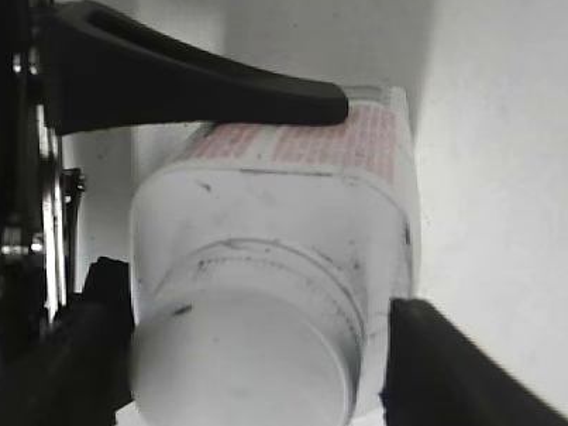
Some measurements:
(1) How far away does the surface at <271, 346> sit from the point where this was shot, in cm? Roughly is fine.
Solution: 11cm
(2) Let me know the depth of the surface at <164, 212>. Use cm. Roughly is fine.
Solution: 13cm
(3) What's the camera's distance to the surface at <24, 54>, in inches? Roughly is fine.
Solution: 6in
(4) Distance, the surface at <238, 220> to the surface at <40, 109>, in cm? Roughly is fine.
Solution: 6cm
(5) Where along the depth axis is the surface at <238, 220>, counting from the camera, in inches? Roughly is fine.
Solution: 5in
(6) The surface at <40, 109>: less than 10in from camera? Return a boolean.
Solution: True
